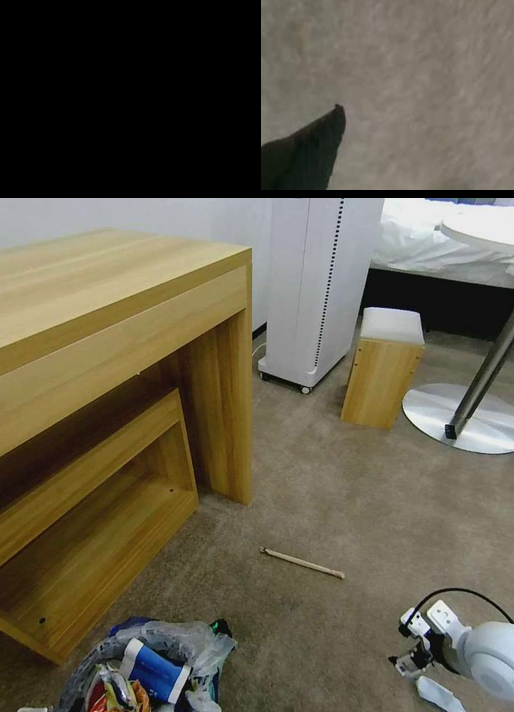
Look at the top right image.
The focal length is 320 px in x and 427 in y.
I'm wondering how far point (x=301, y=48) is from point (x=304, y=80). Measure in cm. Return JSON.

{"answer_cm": 2.0}

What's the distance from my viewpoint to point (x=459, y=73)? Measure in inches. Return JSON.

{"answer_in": 10.5}

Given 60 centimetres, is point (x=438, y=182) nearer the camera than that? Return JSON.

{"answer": true}

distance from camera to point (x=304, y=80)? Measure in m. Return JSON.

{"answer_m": 0.279}

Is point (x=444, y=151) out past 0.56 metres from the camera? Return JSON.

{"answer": false}

